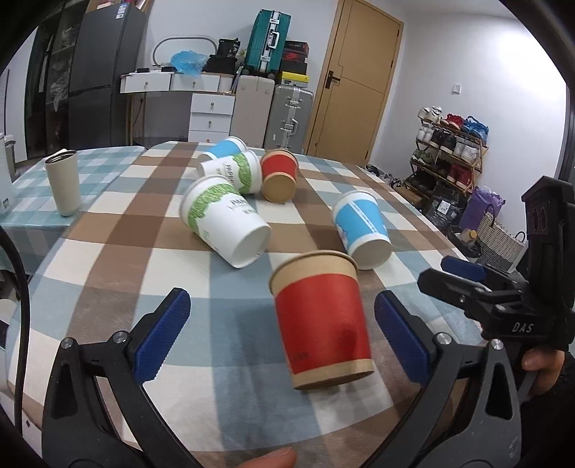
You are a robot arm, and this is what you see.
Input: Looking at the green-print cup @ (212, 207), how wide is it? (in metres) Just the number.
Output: 0.058
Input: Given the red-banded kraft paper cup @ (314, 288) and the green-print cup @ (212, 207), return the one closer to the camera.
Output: red-banded kraft paper cup
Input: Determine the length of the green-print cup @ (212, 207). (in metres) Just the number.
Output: 0.102
